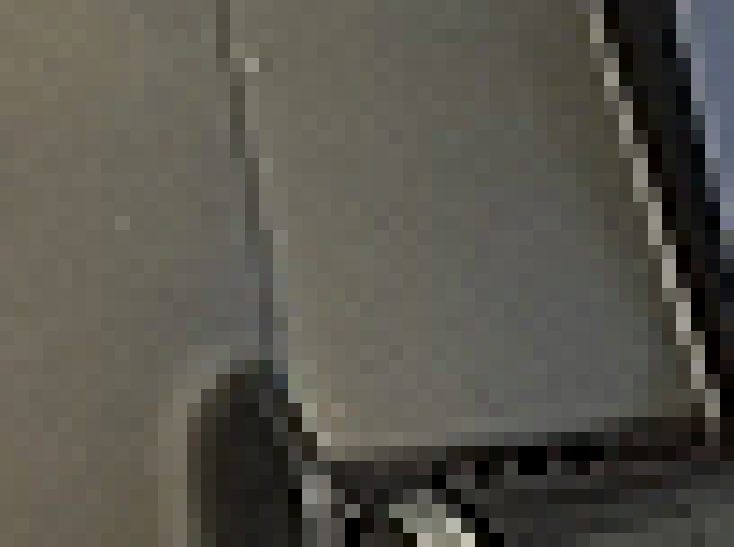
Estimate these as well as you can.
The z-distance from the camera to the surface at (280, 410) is 0.414m.
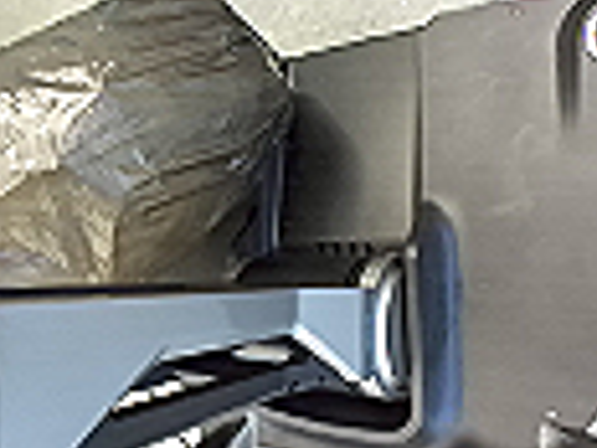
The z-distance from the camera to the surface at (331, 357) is 0.354m.
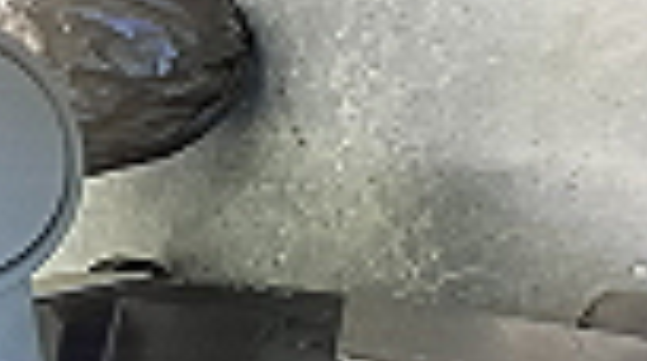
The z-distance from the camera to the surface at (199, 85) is 0.572m.
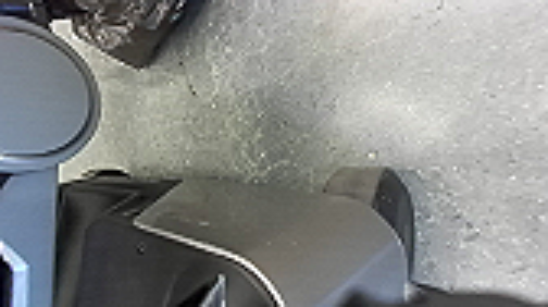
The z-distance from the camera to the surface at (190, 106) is 0.565m.
